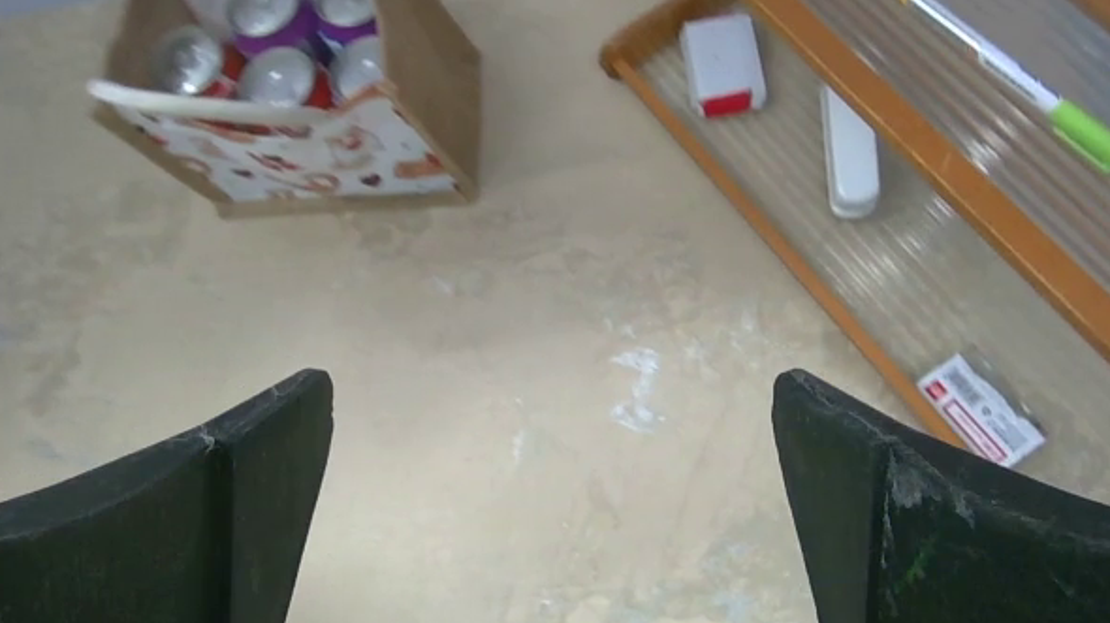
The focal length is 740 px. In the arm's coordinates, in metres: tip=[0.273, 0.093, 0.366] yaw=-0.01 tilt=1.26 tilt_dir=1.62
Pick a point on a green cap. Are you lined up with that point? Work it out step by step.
Green cap: at (1092, 136)
Where the gripper would land, going straight down: (660, 520)
Gap right in the image ≈ 0.218 m
Gap up in the image ≈ 0.156 m
Image right, in the arm's axes = (cos(yaw), sin(yaw)) = (cos(-0.01), sin(-0.01)) = (1.000, -0.010)
Image up, in the arm's axes = (-sin(yaw), cos(yaw)) = (0.010, 1.000)
Move = gap right × image right + gap up × image up = 0.218 × (1.000, -0.010) + 0.156 × (0.010, 1.000) = (0.220, 0.154) m
Goal = tip + move = (0.273, 0.093) + (0.220, 0.154) = (0.493, 0.247) m
Length of the move = √(0.220² + 0.154²) = 0.269 m
Lined up (within 0.02 m)? 0.269 ≥ 0.02, so no
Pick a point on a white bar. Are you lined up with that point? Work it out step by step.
White bar: at (849, 147)
Where the gripper would land, going straight down: (660, 520)
Gap right in the image ≈ 0.139 m
Gap up in the image ≈ 0.230 m
Image right, in the arm's axes = (cos(yaw), sin(yaw)) = (cos(-0.01), sin(-0.01)) = (1.000, -0.010)
Image up, in the arm's axes = (-sin(yaw), cos(yaw)) = (0.010, 1.000)
Move = gap right × image right + gap up × image up = 0.139 × (1.000, -0.010) + 0.230 × (0.010, 1.000) = (0.141, 0.229) m
Goal = tip + move = (0.273, 0.093) + (0.141, 0.229) = (0.414, 0.322) m
Length of the move = √(0.141² + 0.229²) = 0.269 m
Lined up (within 0.02 m)? 0.269 ≥ 0.02, so no
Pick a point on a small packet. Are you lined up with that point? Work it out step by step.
Small packet: at (983, 405)
Where the gripper would land, going straight down: (660, 520)
Gap right in the image ≈ 0.198 m
Gap up in the image ≈ 0.061 m
Image right, in the arm's axes = (cos(yaw), sin(yaw)) = (cos(-0.01), sin(-0.01)) = (1.000, -0.010)
Image up, in the arm's axes = (-sin(yaw), cos(yaw)) = (0.010, 1.000)
Move = gap right × image right + gap up × image up = 0.198 × (1.000, -0.010) + 0.061 × (0.010, 1.000) = (0.199, 0.059) m
Goal = tip + move = (0.273, 0.093) + (0.199, 0.059) = (0.472, 0.152) m
Length of the move = √(0.199² + 0.059²) = 0.208 m
Lined up (within 0.02 m)? 0.208 ≥ 0.02, so no
